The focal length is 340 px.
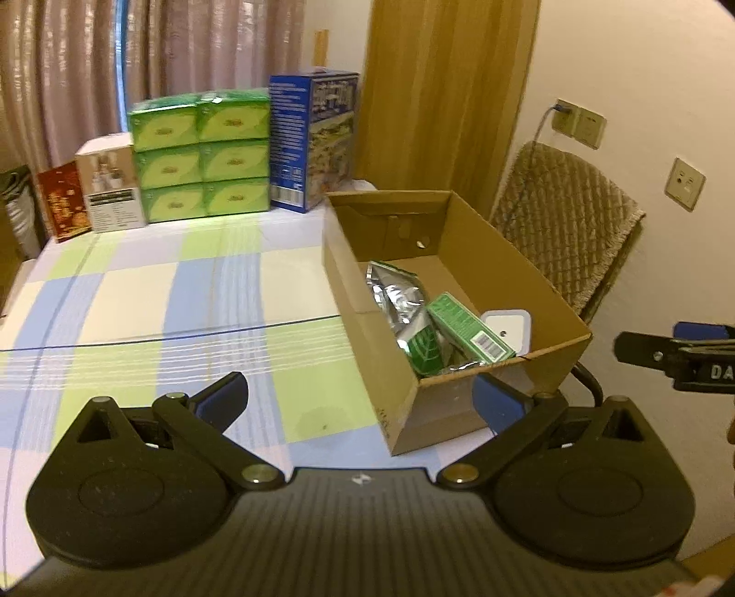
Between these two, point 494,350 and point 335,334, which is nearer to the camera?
point 494,350

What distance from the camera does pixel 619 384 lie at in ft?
2.232

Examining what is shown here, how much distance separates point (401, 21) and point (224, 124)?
0.464m

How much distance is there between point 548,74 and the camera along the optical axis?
70.4cm

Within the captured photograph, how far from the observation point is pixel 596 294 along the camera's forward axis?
70.8cm

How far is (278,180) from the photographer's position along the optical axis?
643mm

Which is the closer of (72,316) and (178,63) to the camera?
(72,316)

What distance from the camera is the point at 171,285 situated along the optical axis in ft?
1.546

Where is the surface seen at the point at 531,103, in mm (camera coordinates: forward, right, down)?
(795, 492, -546)

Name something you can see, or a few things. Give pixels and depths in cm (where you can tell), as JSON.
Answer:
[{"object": "checked tablecloth", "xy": [184, 294], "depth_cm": 46.3}, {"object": "green carton", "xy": [469, 326], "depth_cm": 33.7}, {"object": "white lidded container", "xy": [506, 326], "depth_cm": 37.1}, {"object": "blue milk case", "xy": [313, 138], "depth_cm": 59.3}, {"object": "red bag", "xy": [62, 207]}, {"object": "white box", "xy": [113, 184], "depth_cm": 50.5}]

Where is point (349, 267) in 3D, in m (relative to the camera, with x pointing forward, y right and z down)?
(0.372, -0.013, -0.028)

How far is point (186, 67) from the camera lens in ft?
3.501

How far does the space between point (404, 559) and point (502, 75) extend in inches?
40.73

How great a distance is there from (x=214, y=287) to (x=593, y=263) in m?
0.768

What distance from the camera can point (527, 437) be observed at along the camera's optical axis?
7.1cm

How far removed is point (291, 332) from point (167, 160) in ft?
1.328

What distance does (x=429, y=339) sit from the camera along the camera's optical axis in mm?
358

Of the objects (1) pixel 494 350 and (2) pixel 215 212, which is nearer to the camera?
(1) pixel 494 350
